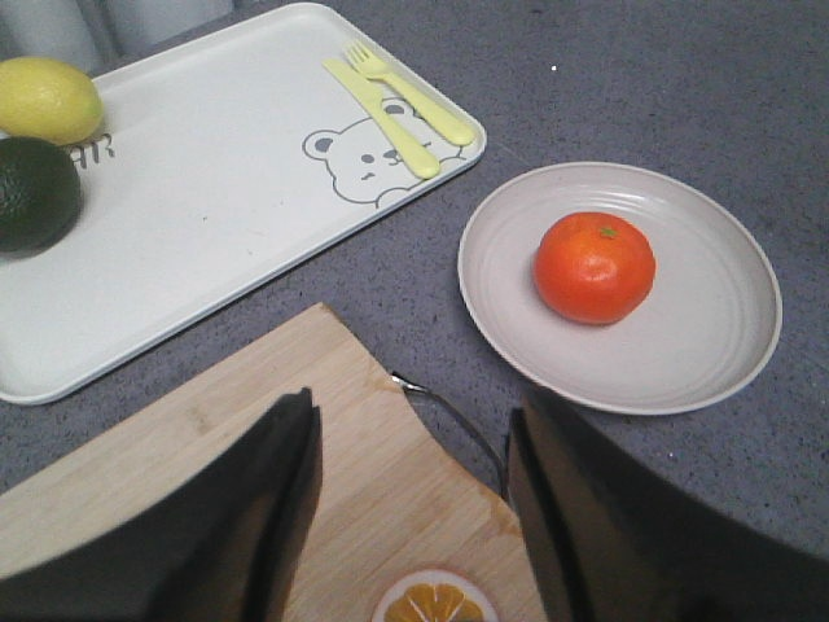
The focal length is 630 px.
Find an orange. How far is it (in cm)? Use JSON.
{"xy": [593, 266], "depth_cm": 37.0}
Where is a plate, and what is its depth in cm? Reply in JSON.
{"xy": [704, 333], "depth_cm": 40.5}
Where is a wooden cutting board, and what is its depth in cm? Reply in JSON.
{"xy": [402, 511], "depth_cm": 32.1}
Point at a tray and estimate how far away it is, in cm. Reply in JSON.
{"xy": [226, 167], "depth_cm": 48.4}
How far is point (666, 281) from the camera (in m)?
0.43
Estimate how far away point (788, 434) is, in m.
0.37
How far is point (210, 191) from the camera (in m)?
0.47
